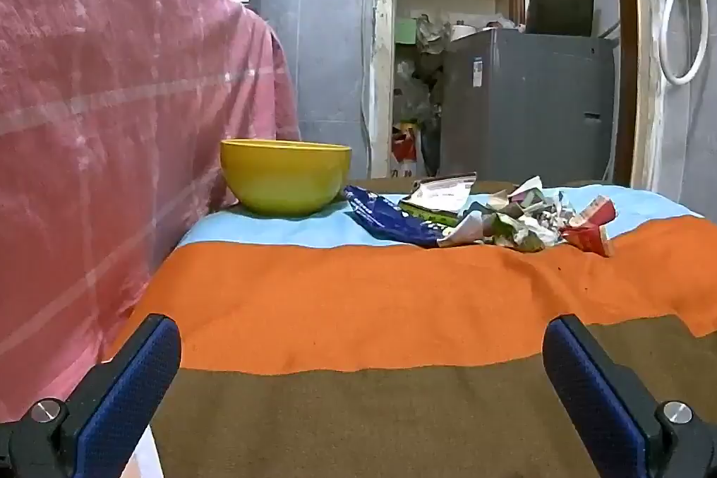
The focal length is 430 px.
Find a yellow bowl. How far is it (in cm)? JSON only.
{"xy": [274, 178], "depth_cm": 39.0}
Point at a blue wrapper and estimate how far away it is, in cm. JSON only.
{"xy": [376, 212], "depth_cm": 38.8}
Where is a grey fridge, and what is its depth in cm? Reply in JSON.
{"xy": [529, 101], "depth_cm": 127.0}
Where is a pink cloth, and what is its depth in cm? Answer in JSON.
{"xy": [20, 92], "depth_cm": 14.8}
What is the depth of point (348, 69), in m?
0.887
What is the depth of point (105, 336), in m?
0.236
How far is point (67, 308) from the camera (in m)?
0.197
